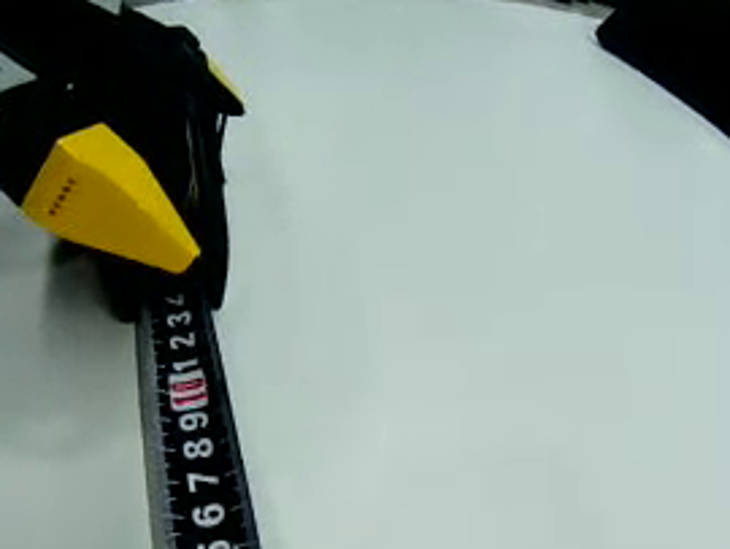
1. Can you tell how far the case at (209, 233) is from the camera? A rough figure will do.
17cm
2. How far does the camera sit from the spot at (677, 490)? A rough figure will do.
17cm
3. Is the spot at (66, 333) out past 42cm from the camera? (Y/N)
N
4. What distance is the spot at (639, 139) from the camera at? A rough figure will do.
36cm
